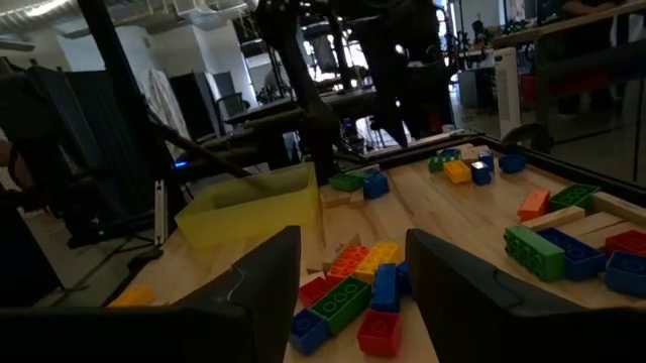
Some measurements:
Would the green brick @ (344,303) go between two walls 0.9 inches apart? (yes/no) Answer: no
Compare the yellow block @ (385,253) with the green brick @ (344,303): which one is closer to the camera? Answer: the green brick
